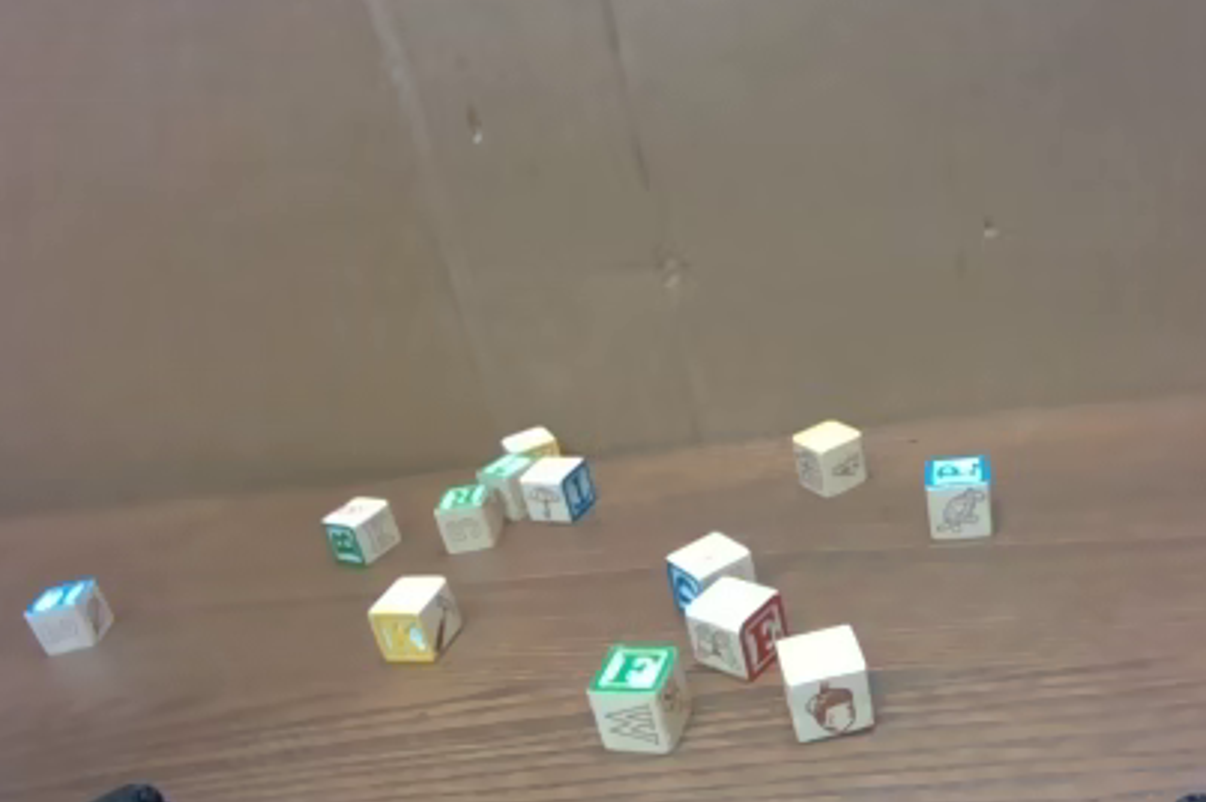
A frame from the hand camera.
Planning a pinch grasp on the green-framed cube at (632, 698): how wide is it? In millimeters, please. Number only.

39

